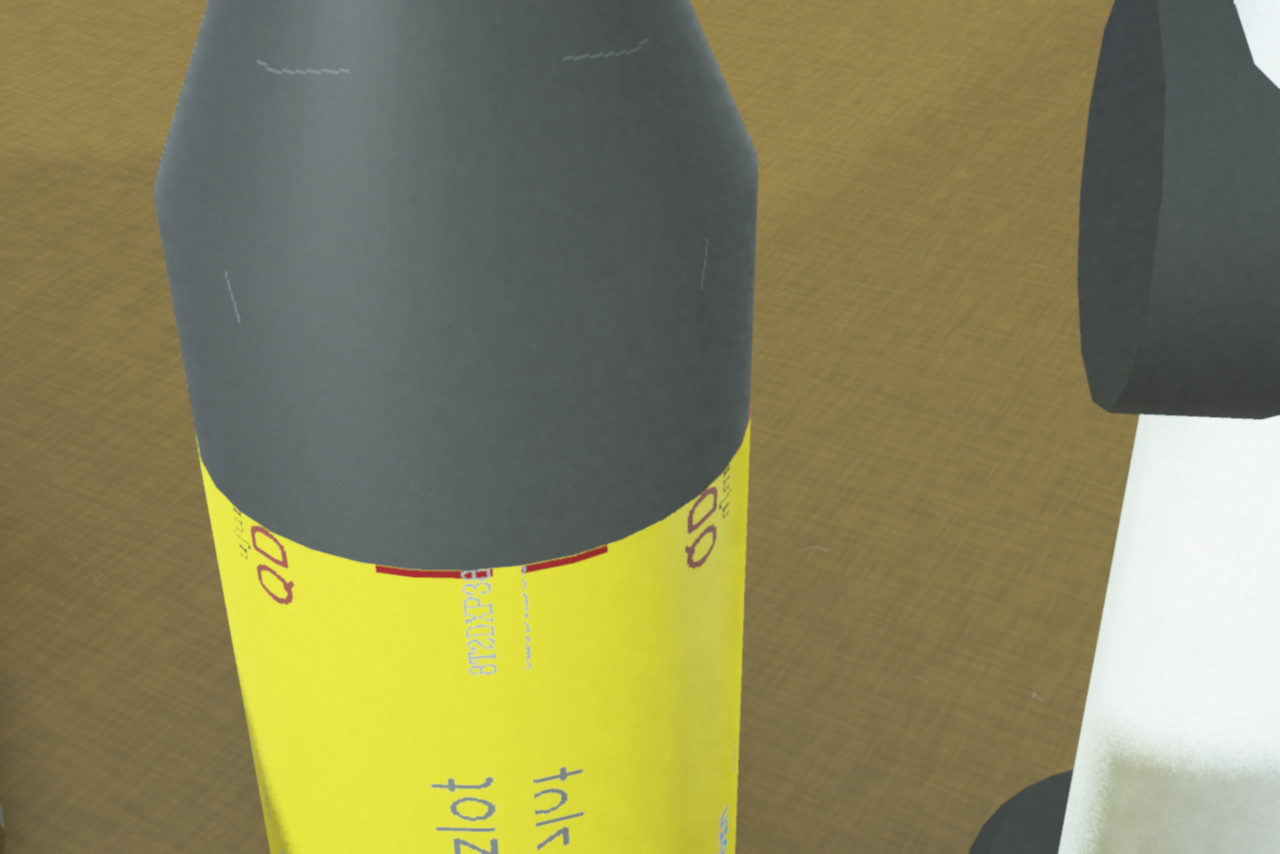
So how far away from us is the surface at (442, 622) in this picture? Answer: The camera is 0.215 m from the surface at (442, 622).
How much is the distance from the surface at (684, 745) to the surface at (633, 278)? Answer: approx 0.079 m
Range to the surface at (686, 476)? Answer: 0.219 m.
